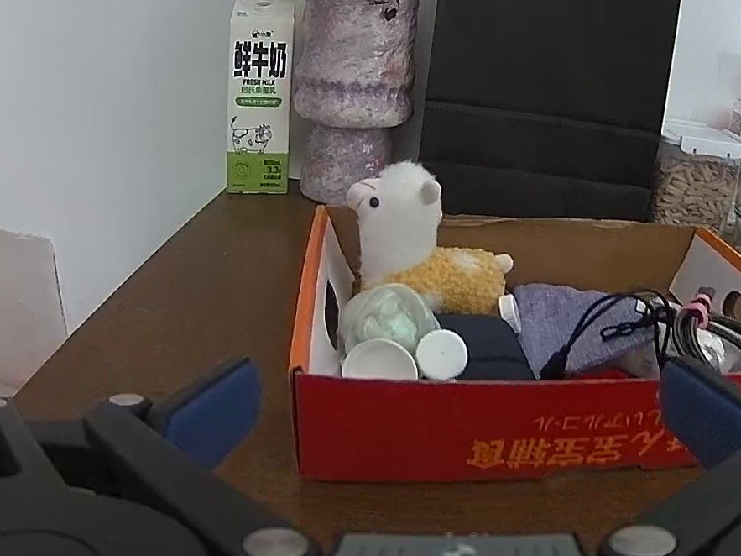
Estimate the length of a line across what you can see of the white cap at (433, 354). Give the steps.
Actual span ≈ 2.9 cm
Opposite edges: (415, 354), (467, 354)
Span in the image = 467 − 415 = 52 px
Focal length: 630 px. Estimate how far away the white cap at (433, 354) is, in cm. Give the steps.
Distance from the camera = focal length × actual span / span in the image = 630 × 2.9 / 52 = 35.1 cm
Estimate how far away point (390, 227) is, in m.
0.42
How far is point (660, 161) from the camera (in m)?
0.66
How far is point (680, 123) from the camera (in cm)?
71.9
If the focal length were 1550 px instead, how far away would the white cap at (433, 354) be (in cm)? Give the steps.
Distance from the camera = focal length × actual span / span in the image = 1550 × 2.9 / 52 = 86.4 cm
